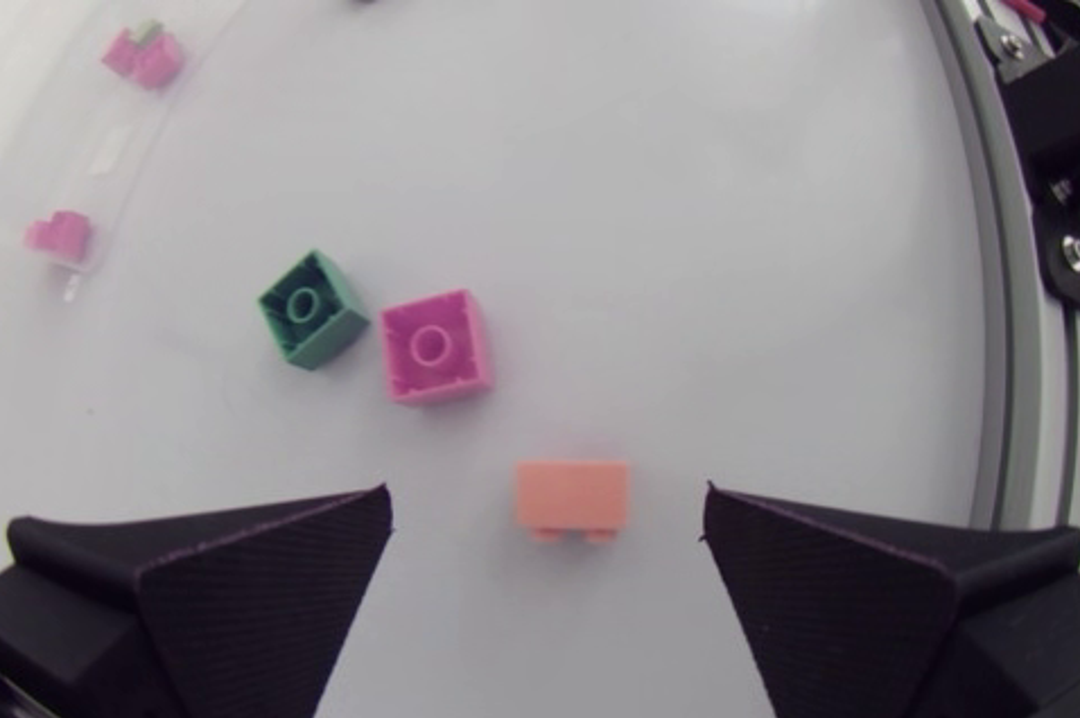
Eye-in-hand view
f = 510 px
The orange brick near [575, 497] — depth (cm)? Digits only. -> 13.9
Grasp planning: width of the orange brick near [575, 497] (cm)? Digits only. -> 2.0
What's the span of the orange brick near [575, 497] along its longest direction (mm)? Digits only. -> 32
